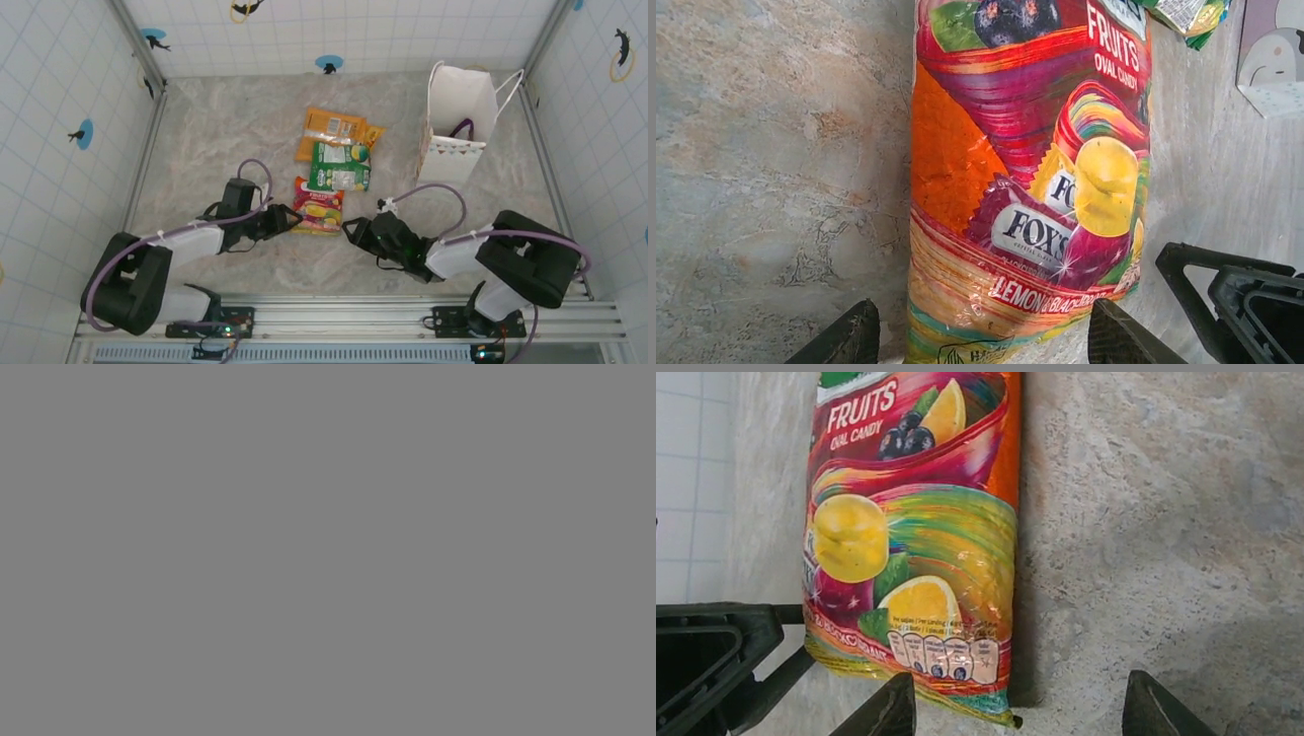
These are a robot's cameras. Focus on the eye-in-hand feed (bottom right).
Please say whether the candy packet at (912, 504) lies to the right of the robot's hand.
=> No.
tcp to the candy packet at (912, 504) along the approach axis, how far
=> About 6 cm.
